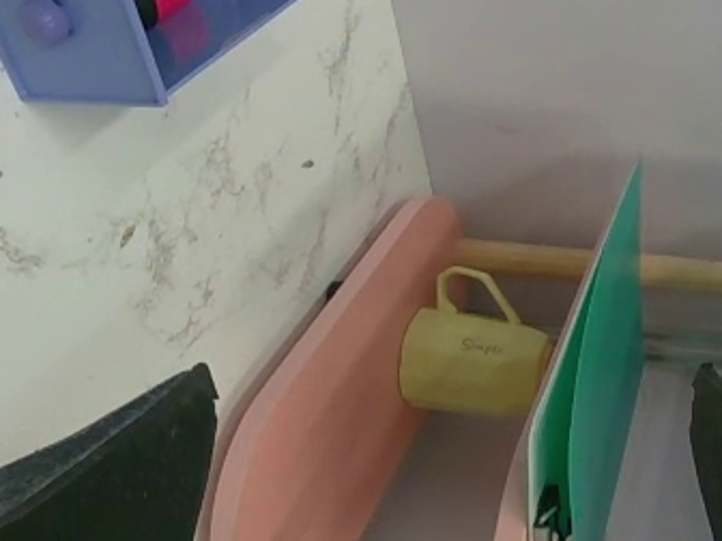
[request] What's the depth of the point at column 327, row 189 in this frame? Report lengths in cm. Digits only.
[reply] 61.4
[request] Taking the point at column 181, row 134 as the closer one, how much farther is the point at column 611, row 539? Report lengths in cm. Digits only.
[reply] 15.0
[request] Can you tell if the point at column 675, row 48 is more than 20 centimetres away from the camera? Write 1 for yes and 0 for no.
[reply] 1
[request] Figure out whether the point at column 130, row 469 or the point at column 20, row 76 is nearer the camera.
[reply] point at column 130, row 469
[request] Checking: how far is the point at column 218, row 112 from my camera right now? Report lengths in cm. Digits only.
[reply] 49.7
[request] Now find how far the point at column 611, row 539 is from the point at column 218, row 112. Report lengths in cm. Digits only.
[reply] 42.1
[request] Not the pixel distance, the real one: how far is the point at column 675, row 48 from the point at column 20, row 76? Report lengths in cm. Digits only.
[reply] 44.8
